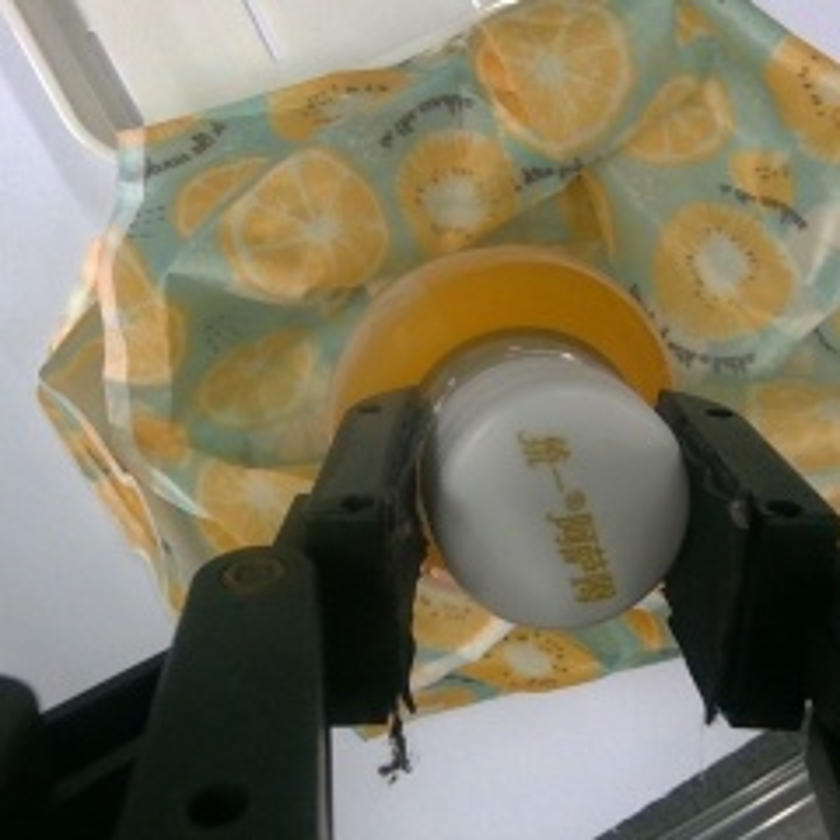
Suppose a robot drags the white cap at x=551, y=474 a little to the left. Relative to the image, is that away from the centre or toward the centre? Toward the centre
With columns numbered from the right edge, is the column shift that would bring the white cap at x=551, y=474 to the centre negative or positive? Positive
